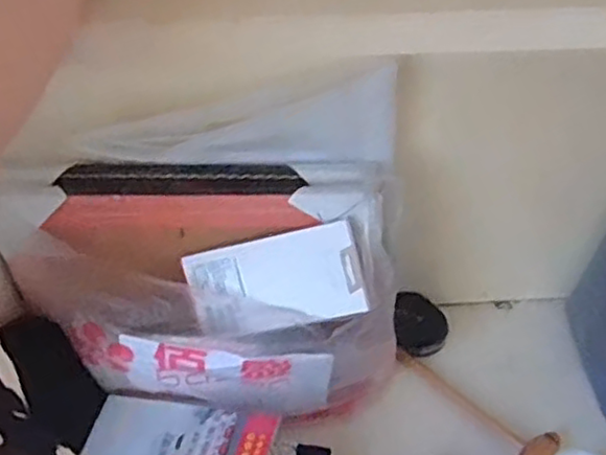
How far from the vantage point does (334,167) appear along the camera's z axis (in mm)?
657

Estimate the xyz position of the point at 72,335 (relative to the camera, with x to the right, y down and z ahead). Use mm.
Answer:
(-234, 110, 716)

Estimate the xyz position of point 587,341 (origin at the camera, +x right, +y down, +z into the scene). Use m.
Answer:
(0.338, 0.135, 0.792)

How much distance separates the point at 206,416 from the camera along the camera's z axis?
2.395ft

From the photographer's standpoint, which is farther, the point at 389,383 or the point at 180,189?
the point at 389,383

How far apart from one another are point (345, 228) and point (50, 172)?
0.299 meters

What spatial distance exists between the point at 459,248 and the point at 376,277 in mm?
260

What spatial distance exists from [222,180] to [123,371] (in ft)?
0.747

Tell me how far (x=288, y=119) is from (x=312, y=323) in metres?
0.198

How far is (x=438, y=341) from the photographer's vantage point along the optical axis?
0.846m

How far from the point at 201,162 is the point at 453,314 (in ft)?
1.389

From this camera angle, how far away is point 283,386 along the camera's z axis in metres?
0.730

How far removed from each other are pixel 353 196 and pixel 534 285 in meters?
0.363

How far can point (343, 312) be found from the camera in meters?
0.663

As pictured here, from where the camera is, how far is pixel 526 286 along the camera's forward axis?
2.908ft

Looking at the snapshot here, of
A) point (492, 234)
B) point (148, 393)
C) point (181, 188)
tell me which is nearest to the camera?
point (181, 188)

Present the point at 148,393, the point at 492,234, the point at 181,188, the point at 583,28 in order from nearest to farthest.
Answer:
the point at 583,28 → the point at 181,188 → the point at 148,393 → the point at 492,234

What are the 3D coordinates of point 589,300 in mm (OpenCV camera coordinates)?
(333, 85, 774)

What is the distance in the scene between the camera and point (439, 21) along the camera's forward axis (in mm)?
241

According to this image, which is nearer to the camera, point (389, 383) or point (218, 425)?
point (218, 425)

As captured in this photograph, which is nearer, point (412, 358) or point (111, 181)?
point (111, 181)

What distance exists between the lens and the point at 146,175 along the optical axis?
0.684 metres

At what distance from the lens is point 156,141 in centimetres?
63.2
